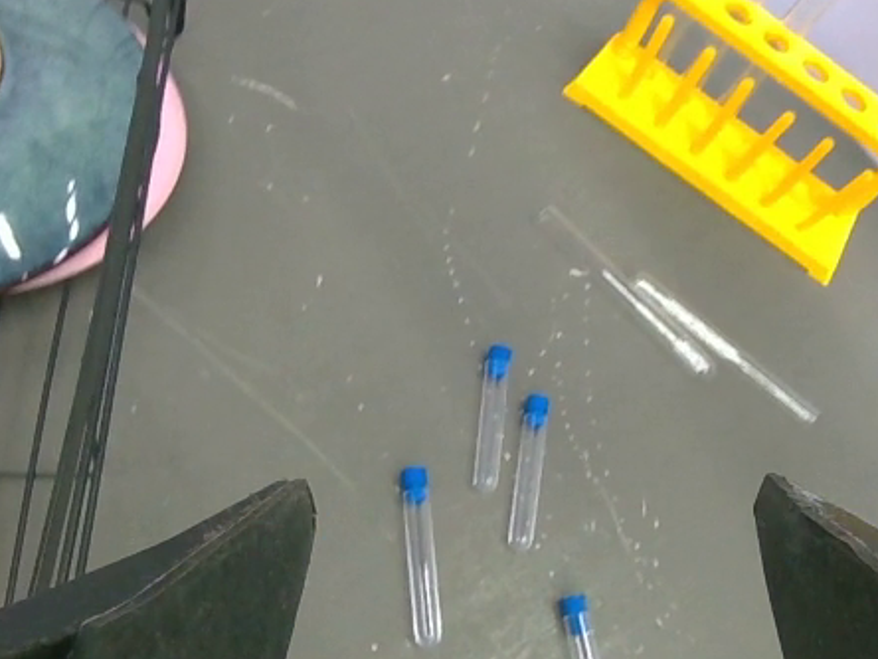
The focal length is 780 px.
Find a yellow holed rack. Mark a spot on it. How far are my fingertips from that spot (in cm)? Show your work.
Where the fingertips would meet: pixel (531, 498), depth ~ 14.9 cm
Yellow holed rack: pixel (695, 131), depth ~ 56.2 cm
Ahead = object depth - fingertip depth = 56.2 - 14.9 = 41.3 cm
Right of the fingertips ~ 12.2 cm
Down from the fingertips ~ -21.4 cm
Distance = sqrt(ahead**2 + right**2 + down**2) = sqrt(41.3**2 + 12.2**2 + (-21.4)**2) = 48.1 cm
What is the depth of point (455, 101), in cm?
51.4
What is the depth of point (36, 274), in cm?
33.5
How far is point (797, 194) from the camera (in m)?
0.572
